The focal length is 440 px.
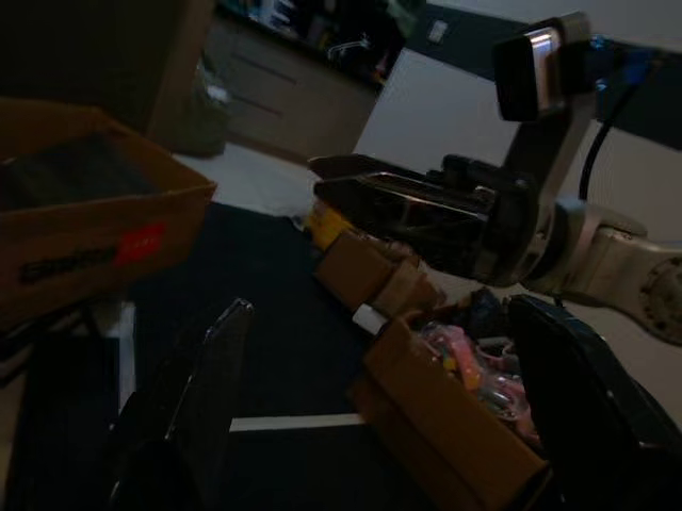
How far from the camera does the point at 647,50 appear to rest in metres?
0.207

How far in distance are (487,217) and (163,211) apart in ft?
1.870

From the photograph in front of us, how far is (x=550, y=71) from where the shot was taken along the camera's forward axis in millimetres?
205

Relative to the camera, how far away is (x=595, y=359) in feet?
0.249

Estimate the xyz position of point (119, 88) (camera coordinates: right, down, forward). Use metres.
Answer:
(-0.468, -0.336, 0.885)

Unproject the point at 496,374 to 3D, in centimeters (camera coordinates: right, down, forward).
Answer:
(37.3, 30.6, 107.8)

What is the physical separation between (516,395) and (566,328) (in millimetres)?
1058

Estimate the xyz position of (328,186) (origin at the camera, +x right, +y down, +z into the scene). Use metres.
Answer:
(-0.008, -0.028, 0.184)

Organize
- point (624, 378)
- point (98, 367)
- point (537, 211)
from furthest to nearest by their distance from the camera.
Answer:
point (98, 367)
point (537, 211)
point (624, 378)

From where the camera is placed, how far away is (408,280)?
1.418 metres

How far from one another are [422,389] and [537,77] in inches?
36.26

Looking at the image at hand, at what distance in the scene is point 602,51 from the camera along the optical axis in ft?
0.659

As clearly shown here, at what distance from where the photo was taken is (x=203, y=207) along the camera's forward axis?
30.10 inches

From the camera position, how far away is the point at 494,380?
104.7 centimetres

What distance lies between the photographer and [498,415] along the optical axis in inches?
38.43

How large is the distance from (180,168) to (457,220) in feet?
2.464

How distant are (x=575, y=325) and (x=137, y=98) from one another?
1.005m

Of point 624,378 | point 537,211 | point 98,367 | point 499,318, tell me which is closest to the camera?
point 624,378

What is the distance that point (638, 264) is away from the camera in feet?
0.778

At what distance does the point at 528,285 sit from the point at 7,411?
0.938m

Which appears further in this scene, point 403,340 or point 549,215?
point 403,340

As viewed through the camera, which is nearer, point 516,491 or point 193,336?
point 193,336

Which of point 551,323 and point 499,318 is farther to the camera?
point 499,318
